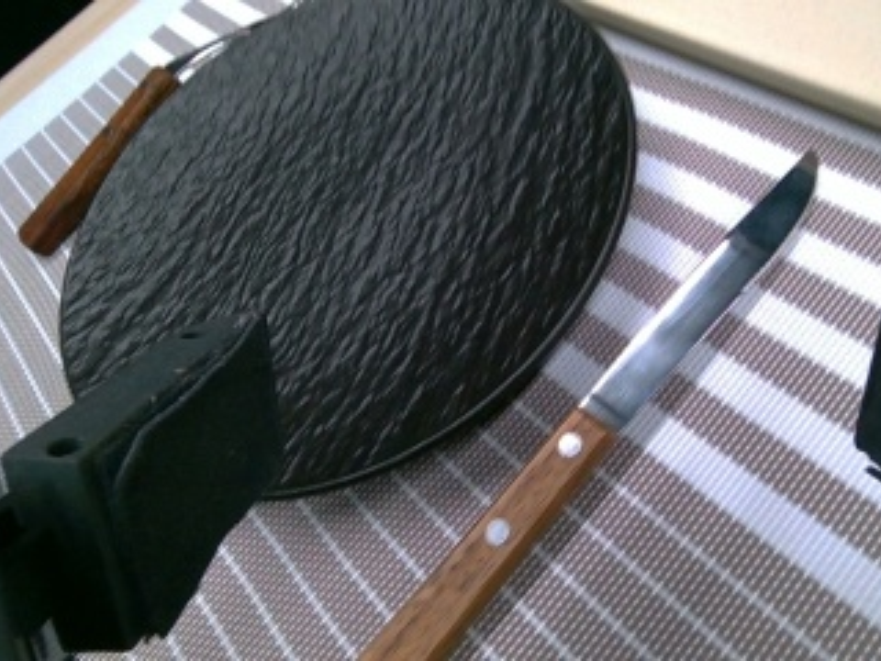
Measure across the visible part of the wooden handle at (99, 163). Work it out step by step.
Real size ≈ 9.6 cm
Endpoints: (30, 249), (173, 74)
Size in pixels = sqrt((173 - 30)^2 + (249 - 74)^2) = 226 px
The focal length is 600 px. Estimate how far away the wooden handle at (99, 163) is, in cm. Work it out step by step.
Distance from the camera = focal length * real size / size in pixels = 600 * 9.6 / 226 = 25.5 cm
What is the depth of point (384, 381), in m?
0.17
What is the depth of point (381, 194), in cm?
21.0
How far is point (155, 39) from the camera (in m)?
0.32
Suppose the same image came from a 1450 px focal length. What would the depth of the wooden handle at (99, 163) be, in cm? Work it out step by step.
Distance from the camera = focal length * real size / size in pixels = 1450 * 9.6 / 226 = 61.6 cm
